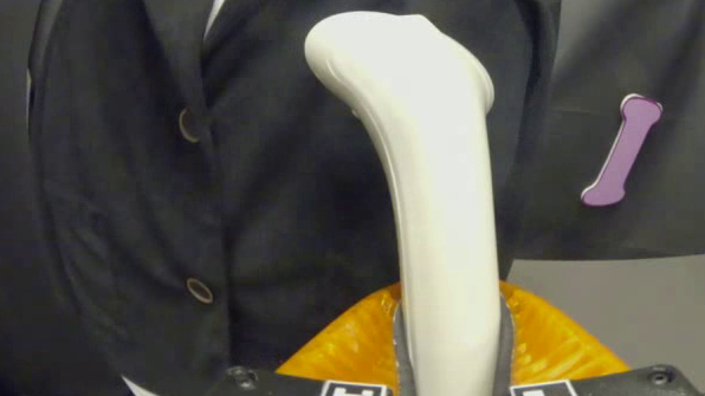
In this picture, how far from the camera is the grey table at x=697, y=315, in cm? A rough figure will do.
30
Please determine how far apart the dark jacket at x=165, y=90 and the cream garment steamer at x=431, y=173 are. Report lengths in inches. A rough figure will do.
7
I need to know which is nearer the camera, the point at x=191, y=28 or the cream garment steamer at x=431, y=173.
cream garment steamer at x=431, y=173
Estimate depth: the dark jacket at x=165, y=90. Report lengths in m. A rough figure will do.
0.21
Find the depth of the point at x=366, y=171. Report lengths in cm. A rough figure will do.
22
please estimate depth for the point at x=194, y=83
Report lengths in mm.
198
